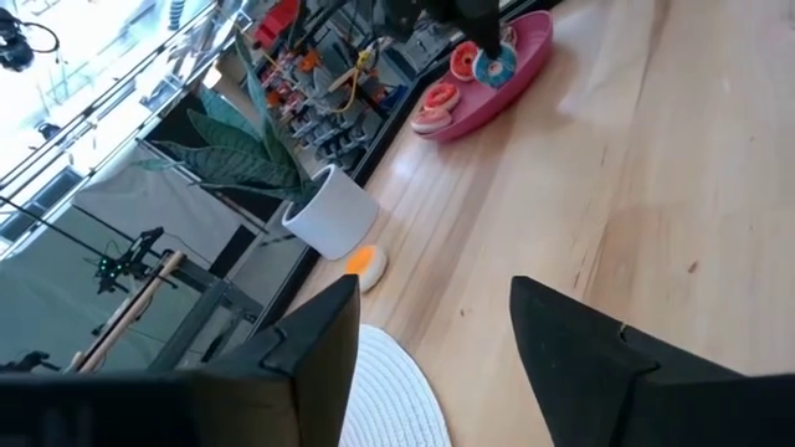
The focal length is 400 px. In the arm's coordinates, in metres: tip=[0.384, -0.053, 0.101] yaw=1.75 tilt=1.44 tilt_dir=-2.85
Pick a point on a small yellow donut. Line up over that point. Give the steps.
Small yellow donut: at (365, 265)
Where the gripper would land: below the image
Gap right in the image ≈ -0.127 m
Gap up in the image ≈ 0.224 m
Image right, in the arm's axes = (cos(yaw), sin(yaw)) = (cos(1.75), sin(1.75)) = (-0.178, 0.984)
Image up, in the arm's axes = (-sin(yaw), cos(yaw)) = (-0.984, -0.178)
Move = gap right × image right + gap up × image up = -0.127 × (-0.178, 0.984) + 0.224 × (-0.984, -0.178) = (-0.198, -0.165) m
New position = tip + move = (0.384, -0.053) + (-0.198, -0.165) = (0.186, -0.218) m
Length of the move = √((-0.198)² + (-0.165)²) = 0.258 m
Already lined up (within 0.02 m)? 0.258 ≥ 0.02, so no
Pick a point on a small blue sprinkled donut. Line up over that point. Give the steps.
Small blue sprinkled donut: at (495, 72)
Where the gripper would land: below the image
Gap right in the image ≈ 0.069 m
Gap up in the image ≈ 0.358 m
Image right, in the arm's axes = (cos(yaw), sin(yaw)) = (cos(1.75), sin(1.75)) = (-0.178, 0.984)
Image up, in the arm's axes = (-sin(yaw), cos(yaw)) = (-0.984, -0.178)
Move = gap right × image right + gap up × image up = 0.069 × (-0.178, 0.984) + 0.358 × (-0.984, -0.178) = (-0.365, 0.004) m
New position = tip + move = (0.384, -0.053) + (-0.365, 0.004) = (0.019, -0.049) m
Length of the move = √((-0.365)² + 0.004²) = 0.365 m
Already lined up (within 0.02 m)? 0.365 ≥ 0.02, so no
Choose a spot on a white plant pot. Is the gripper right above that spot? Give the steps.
White plant pot: at (332, 222)
Where the gripper would land: below the image
Gap right in the image ≈ -0.164 m
Gap up in the image ≈ 0.311 m
Image right, in the arm's axes = (cos(yaw), sin(yaw)) = (cos(1.75), sin(1.75)) = (-0.178, 0.984)
Image up, in the arm's axes = (-sin(yaw), cos(yaw)) = (-0.984, -0.178)
Move = gap right × image right + gap up × image up = -0.164 × (-0.178, 0.984) + 0.311 × (-0.984, -0.178) = (-0.277, -0.217) m
New position = tip + move = (0.384, -0.053) + (-0.277, -0.217) = (0.107, -0.270) m
Length of the move = √((-0.277)² + (-0.217)²) = 0.352 m
Lined up (within 0.02 m)? 0.352 ≥ 0.02, so no
